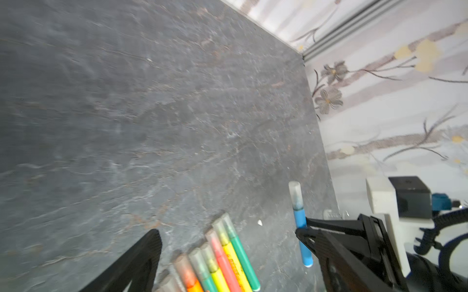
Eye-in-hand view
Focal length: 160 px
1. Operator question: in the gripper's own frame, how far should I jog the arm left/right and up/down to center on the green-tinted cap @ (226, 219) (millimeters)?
17 millimeters to the left; 130 millimeters down
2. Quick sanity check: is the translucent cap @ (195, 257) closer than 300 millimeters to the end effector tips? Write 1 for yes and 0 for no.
1
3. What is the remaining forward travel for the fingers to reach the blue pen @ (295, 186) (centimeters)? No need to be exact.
approx. 11 centimeters
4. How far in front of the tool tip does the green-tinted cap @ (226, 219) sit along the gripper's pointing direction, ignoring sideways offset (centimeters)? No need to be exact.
approx. 12 centimeters
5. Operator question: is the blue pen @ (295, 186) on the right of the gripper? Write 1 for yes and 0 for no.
1
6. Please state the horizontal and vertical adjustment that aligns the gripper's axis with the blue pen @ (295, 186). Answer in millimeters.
77 millimeters to the right; 57 millimeters down
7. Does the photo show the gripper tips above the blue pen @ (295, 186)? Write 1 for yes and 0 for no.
0
